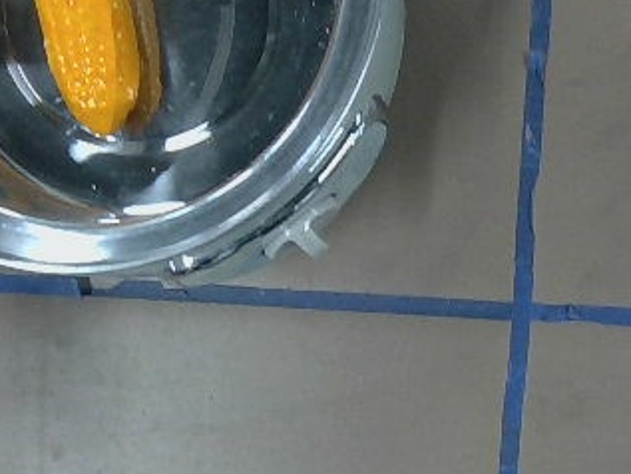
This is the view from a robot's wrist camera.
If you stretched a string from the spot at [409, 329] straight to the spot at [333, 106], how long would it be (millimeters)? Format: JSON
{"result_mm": 167}

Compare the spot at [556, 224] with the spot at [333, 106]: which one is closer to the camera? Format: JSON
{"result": "spot at [333, 106]"}

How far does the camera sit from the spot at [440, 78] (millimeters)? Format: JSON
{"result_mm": 479}

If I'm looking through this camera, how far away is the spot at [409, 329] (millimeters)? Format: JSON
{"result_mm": 483}

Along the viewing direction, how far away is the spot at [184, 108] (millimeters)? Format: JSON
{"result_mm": 451}

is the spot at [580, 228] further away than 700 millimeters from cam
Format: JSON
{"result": false}

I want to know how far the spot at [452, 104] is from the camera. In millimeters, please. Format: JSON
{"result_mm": 478}

